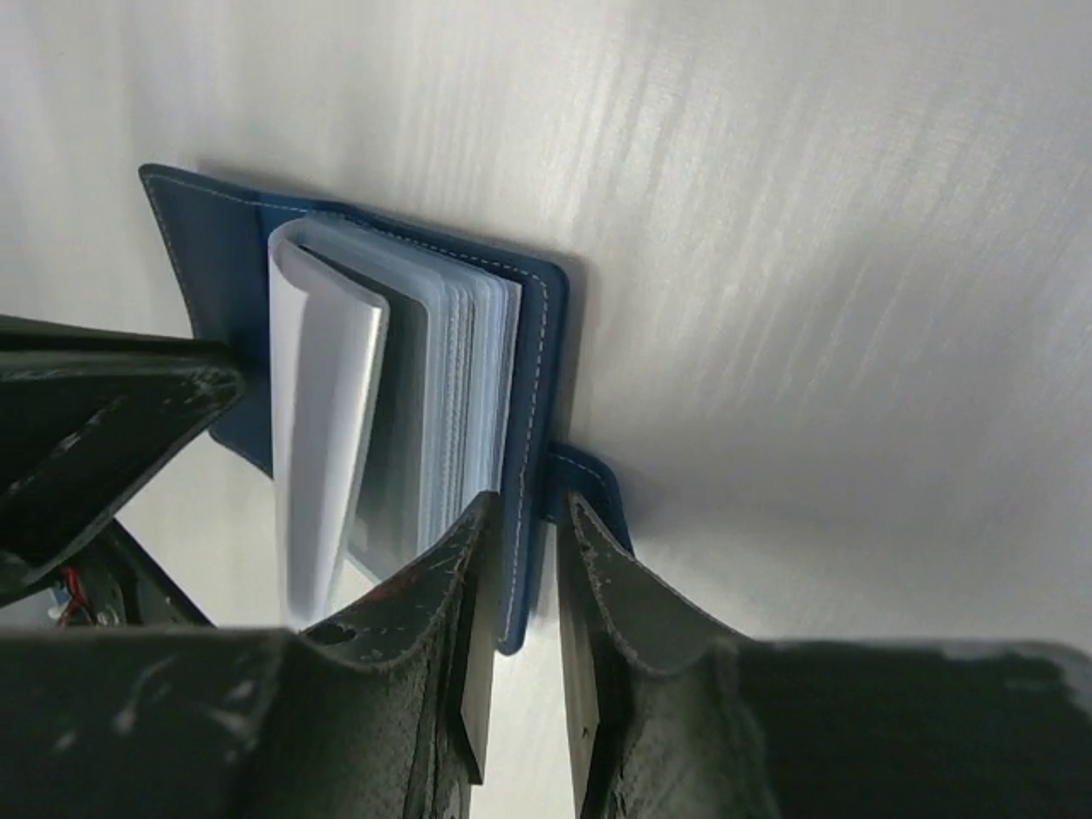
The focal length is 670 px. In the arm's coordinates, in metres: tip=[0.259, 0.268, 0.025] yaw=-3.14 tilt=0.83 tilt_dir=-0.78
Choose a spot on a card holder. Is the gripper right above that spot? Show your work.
Card holder: pixel (217, 222)
Where the gripper would land: (547, 495)
Gap right in the picture ≈ -0.119 m
Gap up in the picture ≈ 0.056 m
Picture right, in the arm's axes = (cos(yaw), sin(yaw)) = (cos(-3.14), sin(-3.14)) = (-1.000, -0.002)
Picture up, in the arm's axes = (-sin(yaw), cos(yaw)) = (0.002, -1.000)
Move = gap right * picture right + gap up * picture up = -0.119 * (-1.000, -0.002) + 0.056 * (0.002, -1.000) = (0.119, -0.056) m
New position = tip + move = (0.259, 0.268) + (0.119, -0.056) = (0.378, 0.212) m
Length of the move = sqrt(0.119^2 + (-0.056)^2) = 0.132 m
Lined up (within 0.02 m)? 0.132 >= 0.02, so no
